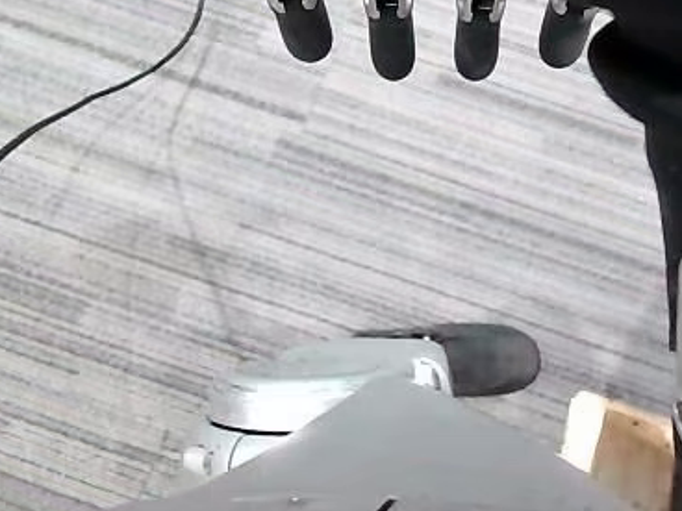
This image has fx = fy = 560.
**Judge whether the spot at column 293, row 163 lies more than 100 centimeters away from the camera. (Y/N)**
N

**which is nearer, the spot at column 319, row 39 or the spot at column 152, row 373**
The spot at column 319, row 39

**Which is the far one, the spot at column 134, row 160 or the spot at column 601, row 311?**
The spot at column 134, row 160

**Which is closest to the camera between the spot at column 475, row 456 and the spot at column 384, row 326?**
The spot at column 475, row 456

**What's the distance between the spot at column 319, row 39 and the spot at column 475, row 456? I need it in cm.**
Around 15.4 centimeters

